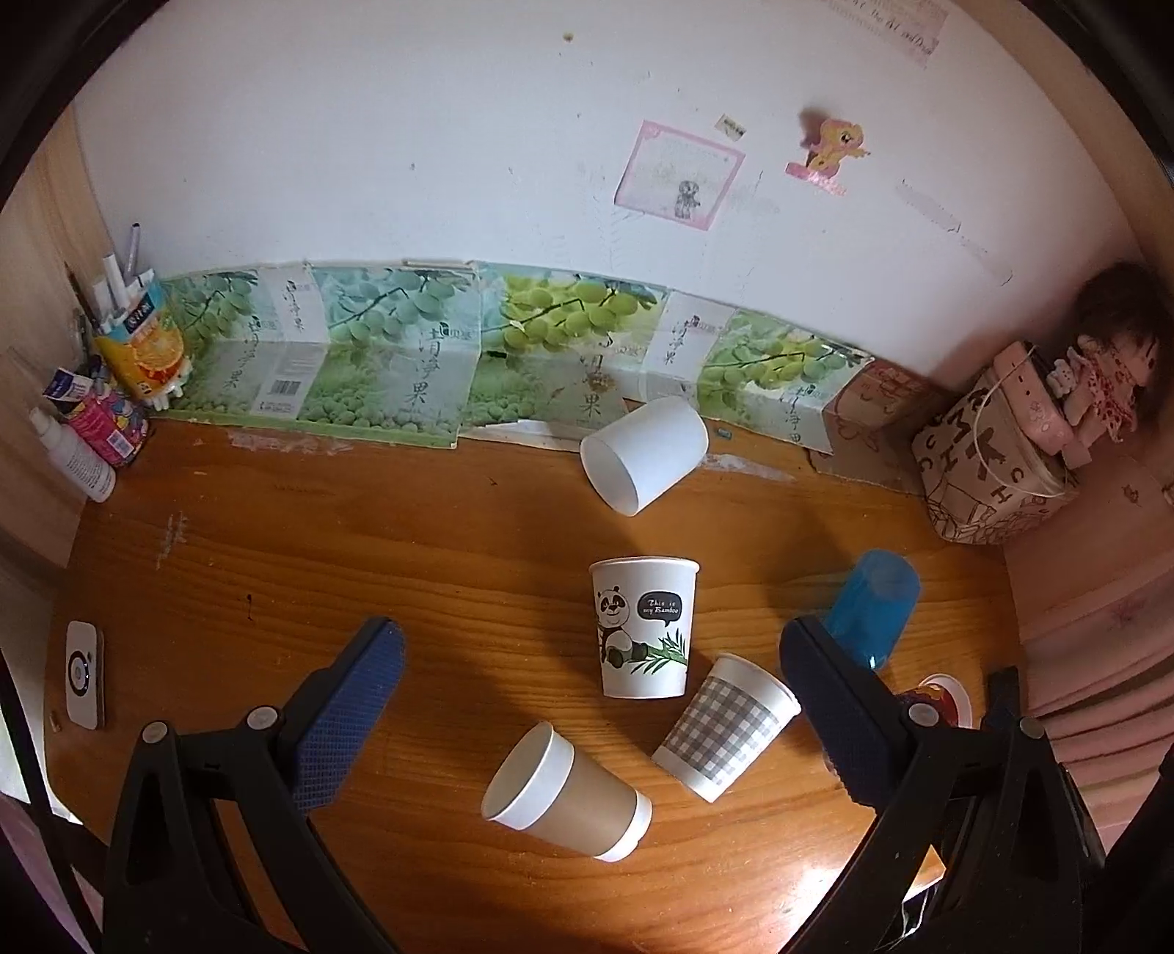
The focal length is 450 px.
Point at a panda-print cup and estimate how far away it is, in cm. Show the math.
Location: (642, 594)
Edge pixels: (596, 627), (690, 627)
Apparent size = 690 - 596 = 94 px
Real size: about 5.8 cm
Distance from the camera = focal length * real size / apparent size = 450 * 5.8 / 94 = 27.8 cm
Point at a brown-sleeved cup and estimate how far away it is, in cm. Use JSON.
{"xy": [552, 793], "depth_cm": 19.7}
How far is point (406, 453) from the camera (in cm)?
34.5
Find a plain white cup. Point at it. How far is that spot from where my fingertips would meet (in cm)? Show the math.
Where the fingertips would meet: pixel (587, 608), depth: about 13.1 cm
Plain white cup: pixel (654, 445), depth: about 32.5 cm
Forward = object depth - fingertip depth = 32.5 - 13.1 = 19.4 cm
Right of the fingertips: about 4.8 cm
Down from the fingertips: about -6.7 cm
Straight-line distance = sqrt(forward^2 + right^2 + down^2) = sqrt(19.4^2 + 4.8^2 + (-6.7)^2) = 21.1 cm
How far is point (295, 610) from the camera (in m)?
0.270
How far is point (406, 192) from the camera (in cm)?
25.5
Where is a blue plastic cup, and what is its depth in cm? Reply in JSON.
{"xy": [866, 621], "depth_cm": 29.4}
